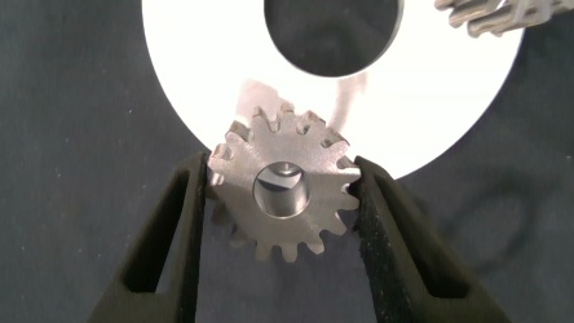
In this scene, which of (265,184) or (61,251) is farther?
(61,251)

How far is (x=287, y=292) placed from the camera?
0.599ft

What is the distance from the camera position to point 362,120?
0.541 feet

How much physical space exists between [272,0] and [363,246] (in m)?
0.099

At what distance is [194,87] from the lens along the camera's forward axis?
0.157 meters

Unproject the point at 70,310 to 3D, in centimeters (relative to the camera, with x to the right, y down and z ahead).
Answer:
(-9.7, 6.7, 17.5)

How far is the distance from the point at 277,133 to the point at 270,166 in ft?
0.042

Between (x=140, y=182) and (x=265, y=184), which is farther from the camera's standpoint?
(x=140, y=182)

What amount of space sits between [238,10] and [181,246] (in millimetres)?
100

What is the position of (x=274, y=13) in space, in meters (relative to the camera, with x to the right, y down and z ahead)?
(-0.005, -0.055, 0.160)

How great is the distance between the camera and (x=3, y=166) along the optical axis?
0.529ft

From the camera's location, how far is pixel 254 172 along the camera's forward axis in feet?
0.350

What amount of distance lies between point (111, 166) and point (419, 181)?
12.6cm

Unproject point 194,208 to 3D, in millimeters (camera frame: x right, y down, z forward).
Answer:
(-21, 11, 94)

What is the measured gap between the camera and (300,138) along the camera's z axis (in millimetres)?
106

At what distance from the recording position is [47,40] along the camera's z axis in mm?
155

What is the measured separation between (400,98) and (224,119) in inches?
2.64

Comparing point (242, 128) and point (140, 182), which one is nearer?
point (242, 128)

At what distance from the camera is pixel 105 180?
0.166 meters

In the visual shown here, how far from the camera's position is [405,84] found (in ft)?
0.539

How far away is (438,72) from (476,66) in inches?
0.56
